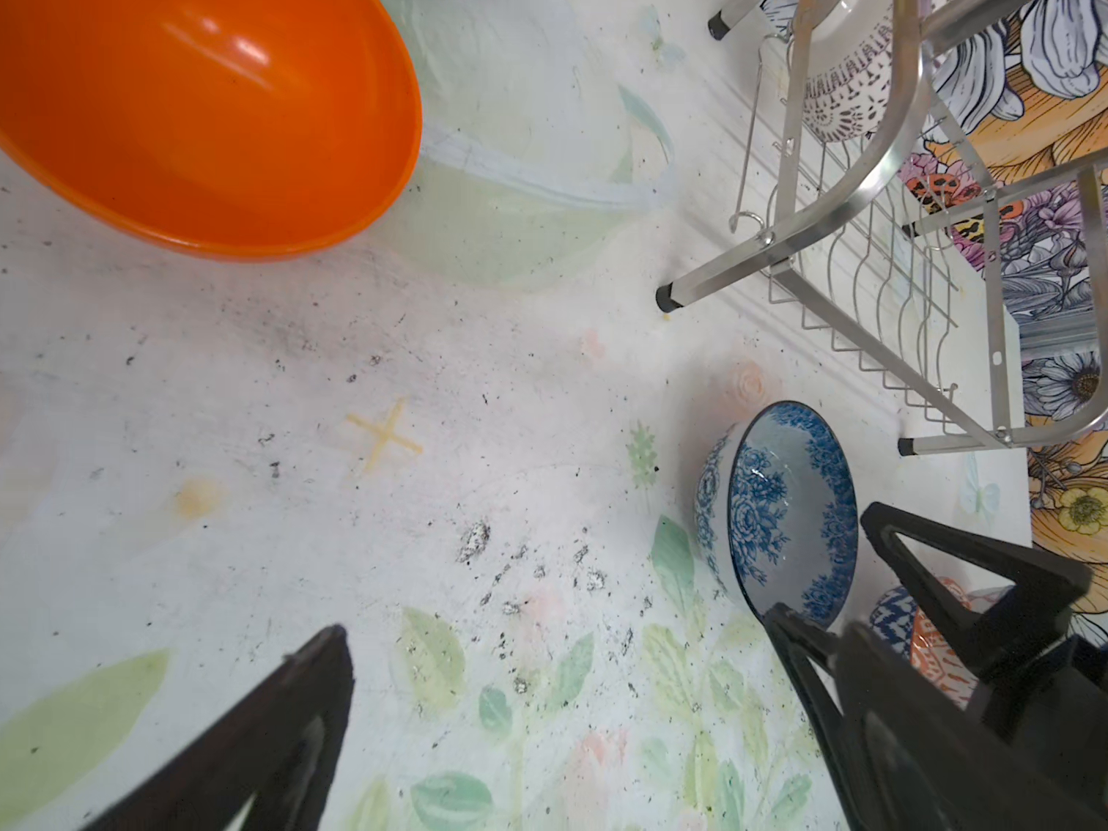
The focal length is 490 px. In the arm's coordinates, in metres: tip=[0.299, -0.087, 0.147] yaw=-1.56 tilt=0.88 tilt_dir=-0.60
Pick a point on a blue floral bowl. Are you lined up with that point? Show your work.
Blue floral bowl: at (777, 508)
Going straight down, the gripper lands at: (402, 573)
Error right in the picture: about 0.228 m
Error up in the picture: about 0.020 m
Picture right, in the arm's axes = (cos(yaw), sin(yaw)) = (cos(-1.56), sin(-1.56)) = (0.011, -1.000)
Picture up, in the arm's axes = (-sin(yaw), cos(yaw)) = (1.000, 0.011)
Move = error right * picture right + error up * picture up = 0.228 * (0.011, -1.000) + 0.020 * (1.000, 0.011) = (0.023, -0.228) m
Goal = tip + move = (0.299, -0.087) + (0.023, -0.228) = (0.322, -0.315) m
Length of the move = sqrt(0.023^2 + (-0.228)^2) = 0.229 m
Lined up (within 0.02 m)? 0.229 >= 0.02, so no
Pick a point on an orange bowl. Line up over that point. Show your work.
Orange bowl: at (196, 87)
Going straight down, the gripper lands at: (402, 573)
Error right in the picture: about -0.086 m
Error up in the picture: about 0.158 m
Picture right, in the arm's axes = (cos(yaw), sin(yaw)) = (cos(-1.56), sin(-1.56)) = (0.011, -1.000)
Picture up, in the arm's axes = (-sin(yaw), cos(yaw)) = (1.000, 0.011)
Move = error right * picture right + error up * picture up = -0.086 * (0.011, -1.000) + 0.158 * (1.000, 0.011) = (0.157, 0.088) m
Goal = tip + move = (0.299, -0.087) + (0.157, 0.088) = (0.456, 0.001) m
Length of the move = sqrt(0.157^2 + 0.088^2) = 0.180 m
Lined up before moving (within 0.02 m)? 0.180 >= 0.02, so no
